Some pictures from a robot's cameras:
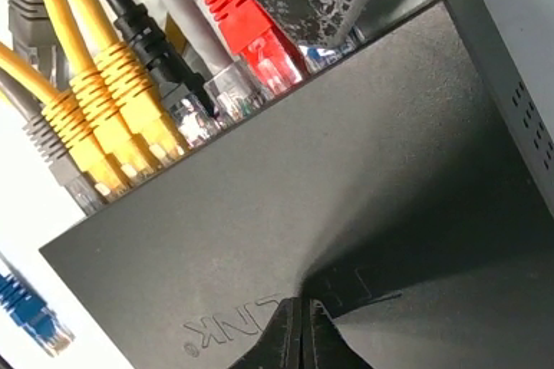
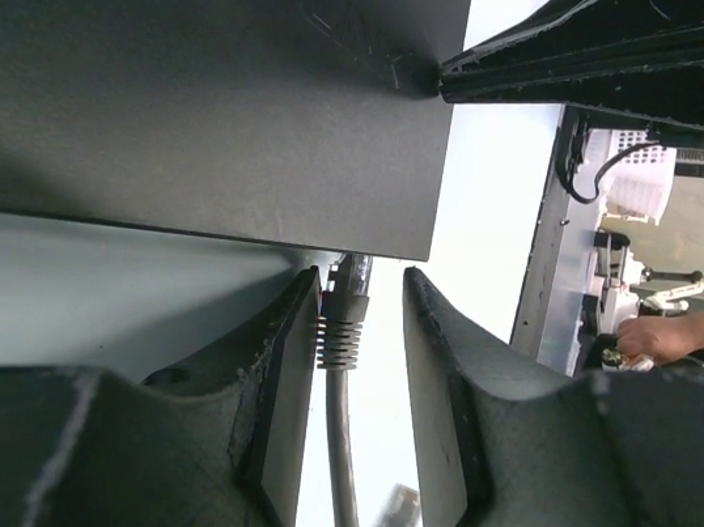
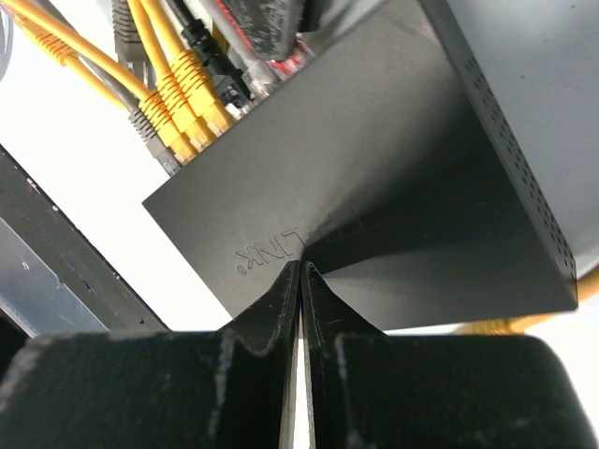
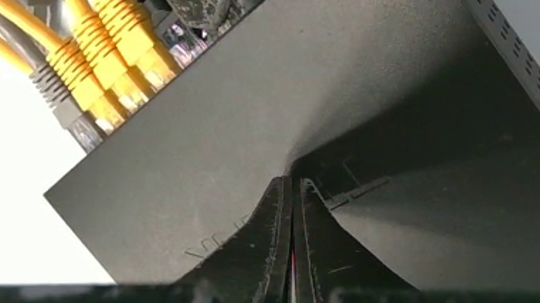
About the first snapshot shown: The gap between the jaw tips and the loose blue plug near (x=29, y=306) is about 0.176 metres.
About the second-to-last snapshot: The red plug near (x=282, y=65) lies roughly 0.076 metres from the fingertips.
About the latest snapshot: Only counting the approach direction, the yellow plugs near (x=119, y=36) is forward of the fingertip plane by 0.047 metres.
